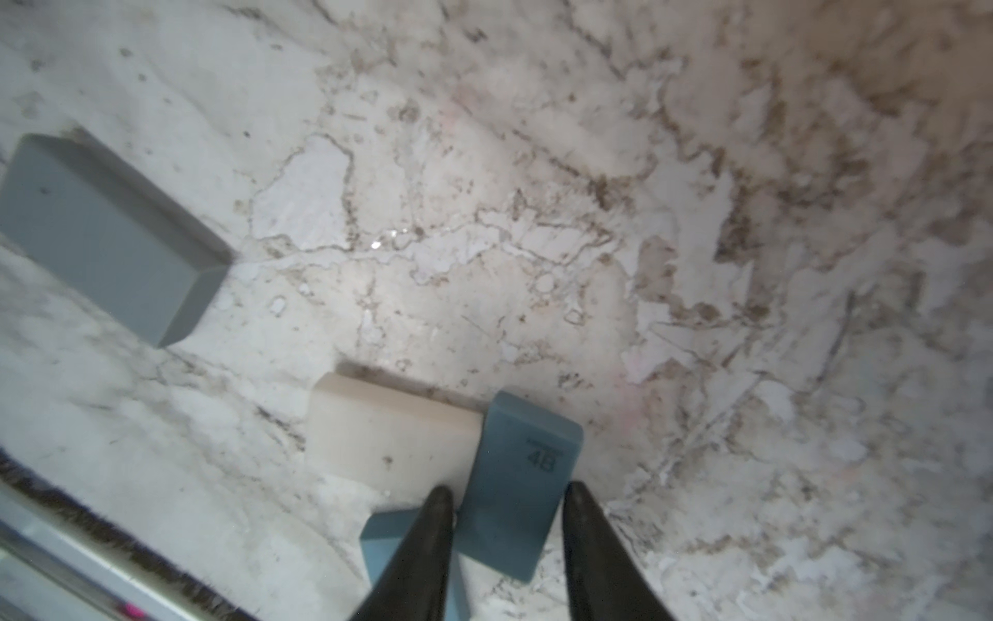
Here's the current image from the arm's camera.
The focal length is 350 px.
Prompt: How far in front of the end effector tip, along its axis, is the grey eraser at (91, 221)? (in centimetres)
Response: 1.6

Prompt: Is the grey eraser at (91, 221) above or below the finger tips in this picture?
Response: above

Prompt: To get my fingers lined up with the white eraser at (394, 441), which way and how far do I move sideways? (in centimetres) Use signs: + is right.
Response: -2.8

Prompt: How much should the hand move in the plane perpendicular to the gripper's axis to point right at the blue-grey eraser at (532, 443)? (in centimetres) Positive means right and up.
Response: (0.8, 1.9)

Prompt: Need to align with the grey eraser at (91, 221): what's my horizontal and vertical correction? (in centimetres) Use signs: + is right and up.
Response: (-9.4, 6.9)

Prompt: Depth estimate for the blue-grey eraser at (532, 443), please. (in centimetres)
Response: 8.9

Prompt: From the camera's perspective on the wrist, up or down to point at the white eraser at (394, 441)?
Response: up

